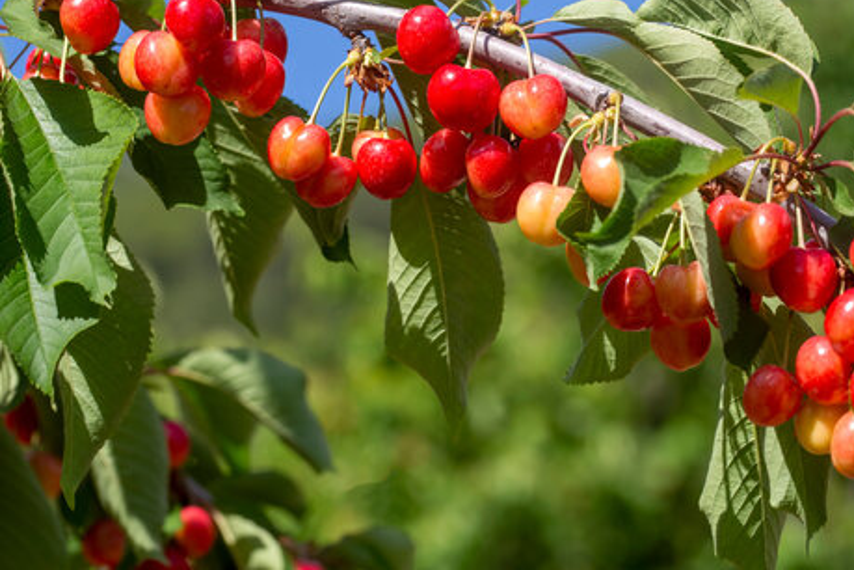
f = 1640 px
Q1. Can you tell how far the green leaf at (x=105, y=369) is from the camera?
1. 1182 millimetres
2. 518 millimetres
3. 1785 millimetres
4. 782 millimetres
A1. 2.

